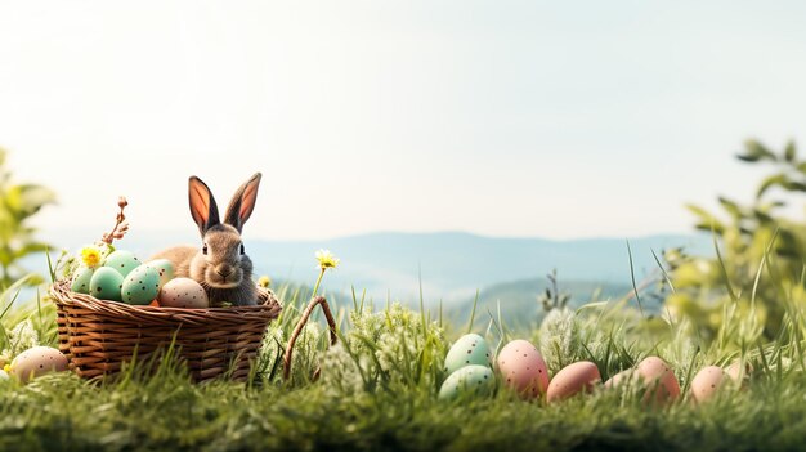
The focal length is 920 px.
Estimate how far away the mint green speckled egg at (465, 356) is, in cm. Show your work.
Opposite edges: (444, 361), (491, 361)
True size: about 14.7 cm
Size in the image = 491 - 444 = 47 px
Depth = focal length * true size / size in the image = 920 * 14.7 / 47 = 287.7 cm
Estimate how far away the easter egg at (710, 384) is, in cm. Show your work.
Opposite edges: (721, 368), (693, 399)
True size: about 13.0 cm
Size in the image = sqrt((721 - 693)^2 + (399 - 368)^2) = 42 px
Depth = focal length * true size / size in the image = 920 * 13.0 / 42 = 284.8 cm
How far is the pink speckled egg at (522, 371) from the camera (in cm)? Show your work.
Opposite edges: (522, 339), (522, 395)
True size: about 17.5 cm
Size in the image = 395 - 339 = 56 px
Depth = focal length * true size / size in the image = 920 * 17.5 / 56 = 287.5 cm
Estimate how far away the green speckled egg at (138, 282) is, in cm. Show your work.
Opposite edges: (142, 264), (142, 305)
True size: about 12.6 cm
Size in the image = 305 - 264 = 41 px
Depth = focal length * true size / size in the image = 920 * 12.6 / 41 = 282.7 cm
